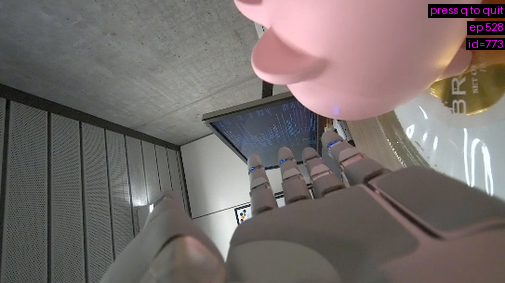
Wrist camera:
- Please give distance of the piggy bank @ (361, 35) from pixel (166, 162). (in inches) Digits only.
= 98.4
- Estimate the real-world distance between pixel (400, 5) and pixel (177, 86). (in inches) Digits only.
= 66.6
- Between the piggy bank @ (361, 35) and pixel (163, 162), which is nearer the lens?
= piggy bank @ (361, 35)
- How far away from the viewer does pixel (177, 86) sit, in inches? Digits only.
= 63.5
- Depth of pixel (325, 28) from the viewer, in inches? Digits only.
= 4.1
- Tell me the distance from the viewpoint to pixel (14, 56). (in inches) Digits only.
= 40.0
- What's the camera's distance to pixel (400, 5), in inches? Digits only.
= 3.7
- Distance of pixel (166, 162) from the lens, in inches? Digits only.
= 92.3
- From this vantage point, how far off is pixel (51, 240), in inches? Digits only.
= 45.4
